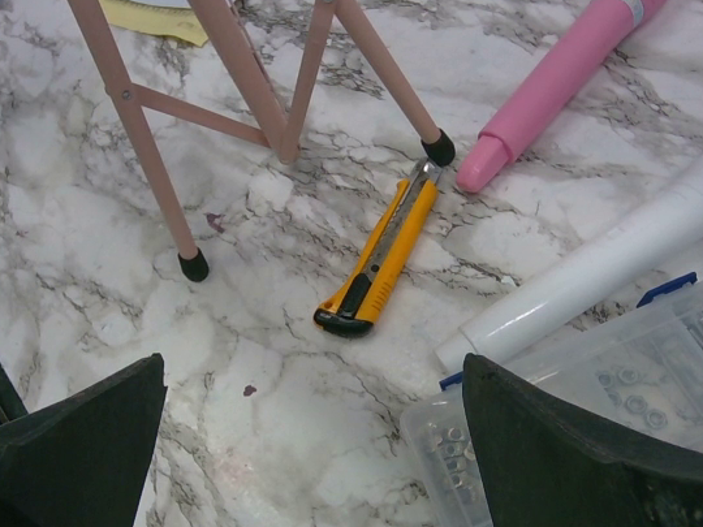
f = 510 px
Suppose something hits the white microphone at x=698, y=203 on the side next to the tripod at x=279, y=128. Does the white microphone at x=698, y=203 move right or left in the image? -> Right
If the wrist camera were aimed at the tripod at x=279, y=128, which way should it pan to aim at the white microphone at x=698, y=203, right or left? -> Right
